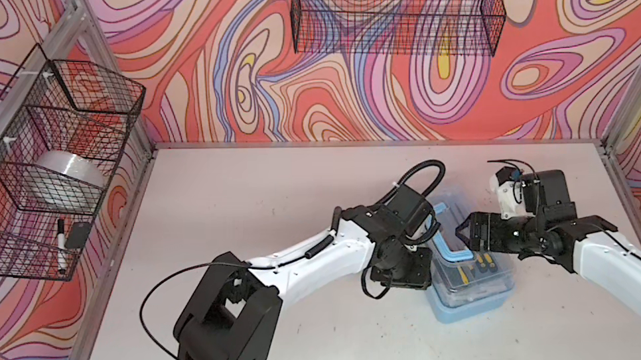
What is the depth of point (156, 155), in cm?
122.4
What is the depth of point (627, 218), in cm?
110.6
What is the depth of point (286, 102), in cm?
118.5
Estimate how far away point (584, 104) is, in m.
1.20
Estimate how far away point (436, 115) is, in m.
1.22
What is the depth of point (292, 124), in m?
1.23
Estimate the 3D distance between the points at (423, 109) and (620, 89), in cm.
47.2
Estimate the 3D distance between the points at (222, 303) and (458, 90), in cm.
82.6
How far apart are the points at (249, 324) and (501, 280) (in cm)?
55.2
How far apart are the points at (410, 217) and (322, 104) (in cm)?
54.3
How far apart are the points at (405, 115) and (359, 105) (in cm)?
12.3
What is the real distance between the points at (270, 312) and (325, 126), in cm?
80.6
